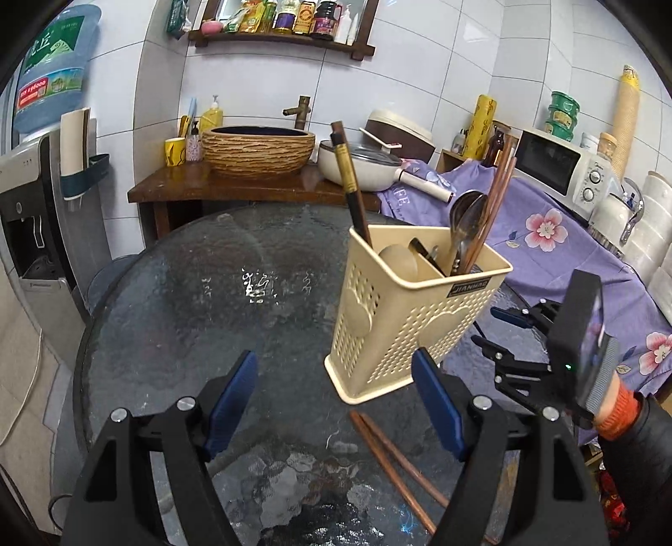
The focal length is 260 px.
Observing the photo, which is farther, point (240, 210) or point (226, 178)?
point (226, 178)

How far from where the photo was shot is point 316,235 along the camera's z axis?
0.505m

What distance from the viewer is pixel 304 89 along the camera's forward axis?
86.1 centimetres

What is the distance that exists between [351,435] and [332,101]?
1179 mm

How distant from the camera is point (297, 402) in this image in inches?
8.98

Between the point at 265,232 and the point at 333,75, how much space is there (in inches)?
34.75

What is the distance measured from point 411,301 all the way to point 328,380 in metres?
0.150

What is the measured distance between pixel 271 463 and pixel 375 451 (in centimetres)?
9.4

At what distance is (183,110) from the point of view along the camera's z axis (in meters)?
0.774

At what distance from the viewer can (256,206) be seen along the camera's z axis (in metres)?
0.571

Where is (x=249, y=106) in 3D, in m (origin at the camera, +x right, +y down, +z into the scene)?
(-0.364, -0.752, 0.858)

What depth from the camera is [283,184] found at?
72.2 cm

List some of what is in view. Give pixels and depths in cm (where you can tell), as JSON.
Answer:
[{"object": "dark glass table", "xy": [210, 319]}, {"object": "water dispenser", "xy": [30, 210]}, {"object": "cream perforated utensil holder", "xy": [416, 311], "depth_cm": 16.1}, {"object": "dark chopstick", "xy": [351, 185], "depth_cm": 16.0}, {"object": "purple flowered cloth", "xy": [546, 235], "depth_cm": 61.9}, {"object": "basin", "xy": [258, 149], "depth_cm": 62.4}]

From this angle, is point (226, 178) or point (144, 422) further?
point (226, 178)

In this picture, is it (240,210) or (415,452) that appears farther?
(240,210)

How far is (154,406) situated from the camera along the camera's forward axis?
7.17 inches

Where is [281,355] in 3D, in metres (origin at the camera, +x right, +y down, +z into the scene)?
(-0.059, 0.079, 0.269)

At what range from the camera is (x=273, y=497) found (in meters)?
0.150
